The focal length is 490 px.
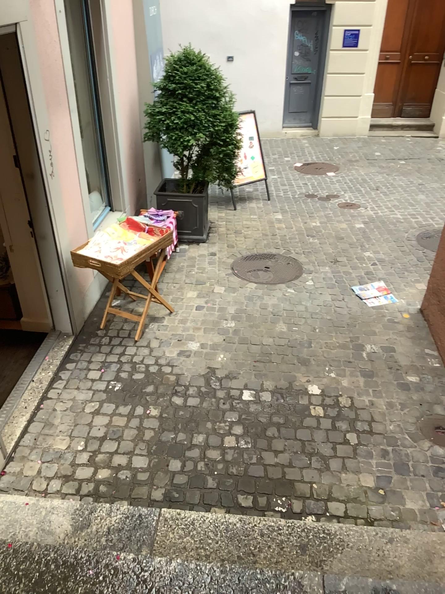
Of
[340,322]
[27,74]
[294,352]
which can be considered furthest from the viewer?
[340,322]

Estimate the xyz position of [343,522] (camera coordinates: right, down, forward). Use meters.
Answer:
(0.62, 1.18, 2.52)

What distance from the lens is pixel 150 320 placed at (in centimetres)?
414

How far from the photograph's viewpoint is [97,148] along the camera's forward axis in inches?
189

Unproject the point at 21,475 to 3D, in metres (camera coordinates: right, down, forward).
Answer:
(-1.13, 1.04, 2.77)

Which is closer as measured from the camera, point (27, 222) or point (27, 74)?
point (27, 74)

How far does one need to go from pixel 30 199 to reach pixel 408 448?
2903 mm

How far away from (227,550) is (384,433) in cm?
135

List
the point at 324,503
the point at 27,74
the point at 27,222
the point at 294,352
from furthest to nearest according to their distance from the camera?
1. the point at 294,352
2. the point at 27,222
3. the point at 27,74
4. the point at 324,503

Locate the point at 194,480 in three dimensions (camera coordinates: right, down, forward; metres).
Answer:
(-0.15, 1.07, 2.79)

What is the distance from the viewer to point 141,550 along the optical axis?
2.22 meters

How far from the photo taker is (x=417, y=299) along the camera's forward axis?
442 centimetres

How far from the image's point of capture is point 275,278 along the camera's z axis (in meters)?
4.74

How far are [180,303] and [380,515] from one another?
2391 millimetres

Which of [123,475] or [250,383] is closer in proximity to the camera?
[123,475]

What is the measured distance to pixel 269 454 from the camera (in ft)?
9.70

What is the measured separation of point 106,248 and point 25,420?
1343mm

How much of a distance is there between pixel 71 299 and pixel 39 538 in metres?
1.86

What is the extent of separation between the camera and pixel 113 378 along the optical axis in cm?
351

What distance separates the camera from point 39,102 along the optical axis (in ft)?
10.2

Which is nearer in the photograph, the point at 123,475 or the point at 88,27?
the point at 123,475

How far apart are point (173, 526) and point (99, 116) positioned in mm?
3690

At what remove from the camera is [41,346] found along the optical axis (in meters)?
3.76
